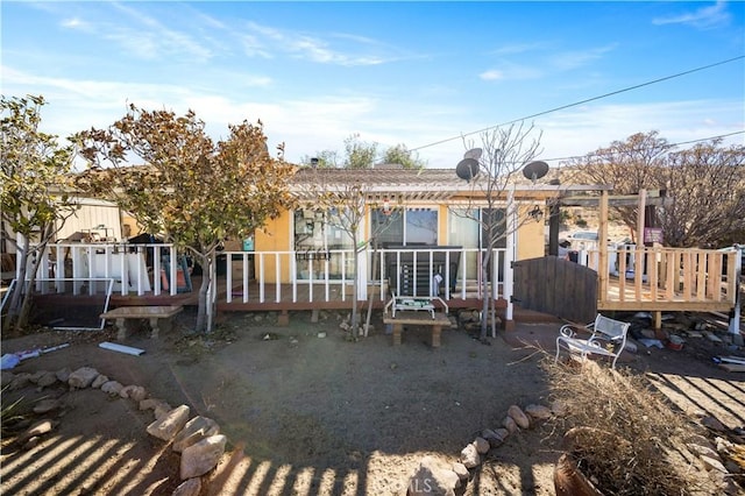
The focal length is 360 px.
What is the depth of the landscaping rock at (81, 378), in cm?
435.9
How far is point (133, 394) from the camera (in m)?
4.08
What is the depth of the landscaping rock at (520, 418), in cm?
375.8
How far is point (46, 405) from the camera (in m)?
3.87
